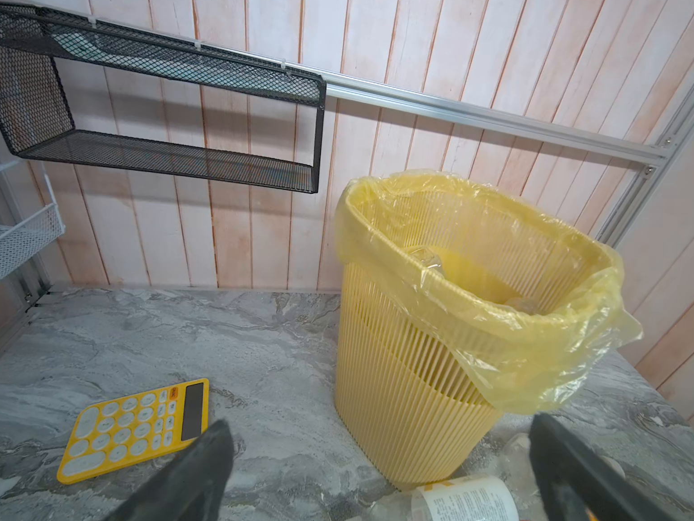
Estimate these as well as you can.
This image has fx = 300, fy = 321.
What's the sideways correction so the jaws line up with the yellow calculator? I need it in cm. Round it.
Answer: Left by 29 centimeters
Tell me how much farther the gripper must advance to line up with the yellow lattice bin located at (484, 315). I need it in cm. Round it.
Answer: 10 centimeters
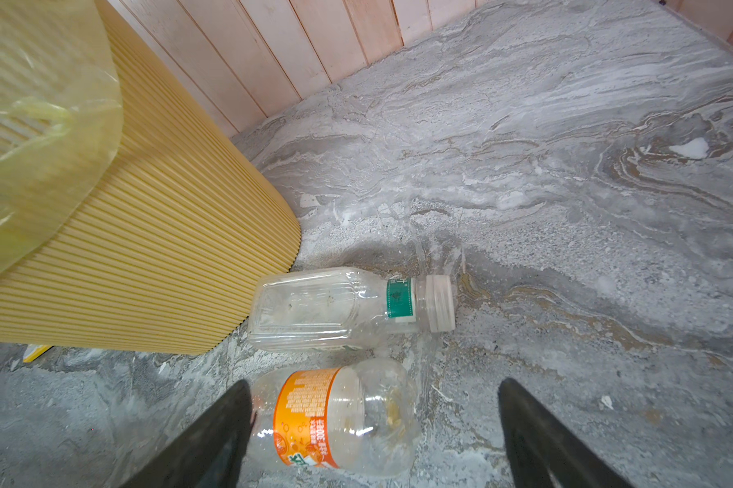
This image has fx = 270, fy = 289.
What's the sideways correction so the jaws line up with the yellow lattice bin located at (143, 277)? I need it in cm. Round it.
Answer: Left by 18 centimeters
Tell me how much farther the gripper must advance to line up with the yellow lattice bin. I need it in cm. Round it.
Answer: 11 centimeters
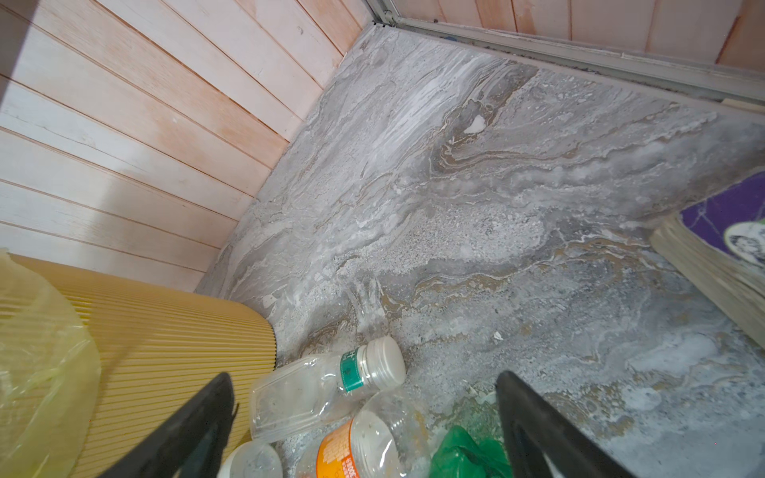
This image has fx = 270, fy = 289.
What's the sideways correction so the jaws line up with the white-capped bottle located at (312, 392)? I need it in cm. Round it.
Answer: Left by 5 centimeters
Tell me how much farther the gripper must advance to line up with the white-capped bottle located at (312, 392). I need it in cm. Round it.
Answer: 10 centimeters
